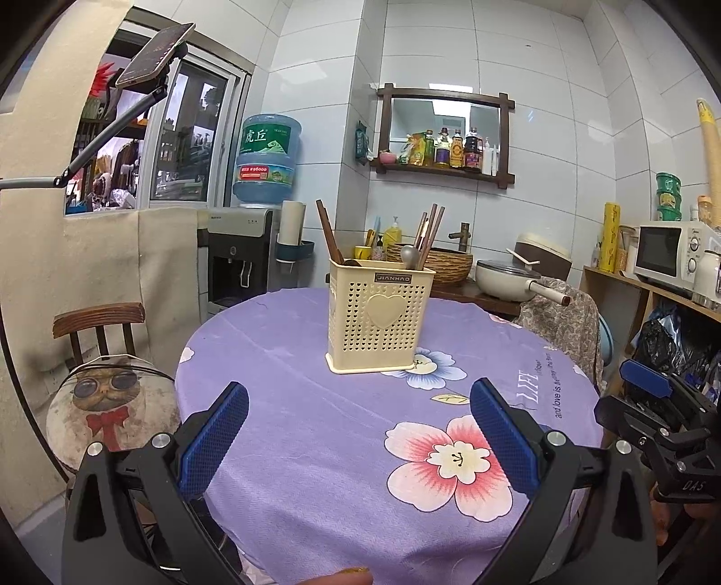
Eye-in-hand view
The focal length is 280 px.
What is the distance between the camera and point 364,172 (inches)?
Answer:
approximately 52.9in
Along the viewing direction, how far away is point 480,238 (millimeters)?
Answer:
approximately 1342mm
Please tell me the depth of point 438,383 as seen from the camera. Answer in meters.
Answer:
approximately 0.383m
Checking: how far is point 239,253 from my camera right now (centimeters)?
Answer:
approximately 100.1cm
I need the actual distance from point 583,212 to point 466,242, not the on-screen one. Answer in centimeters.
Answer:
approximately 76.3cm
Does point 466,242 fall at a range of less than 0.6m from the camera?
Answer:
no
